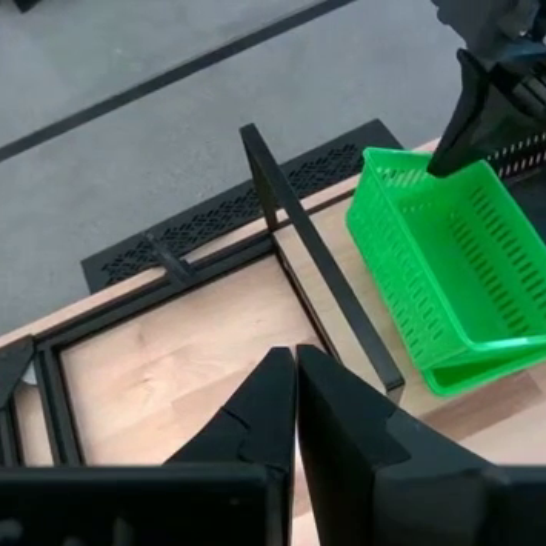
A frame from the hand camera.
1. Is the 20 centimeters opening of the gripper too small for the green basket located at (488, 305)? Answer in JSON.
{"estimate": false}
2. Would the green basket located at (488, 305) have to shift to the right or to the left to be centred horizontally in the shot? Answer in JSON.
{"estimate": "left"}
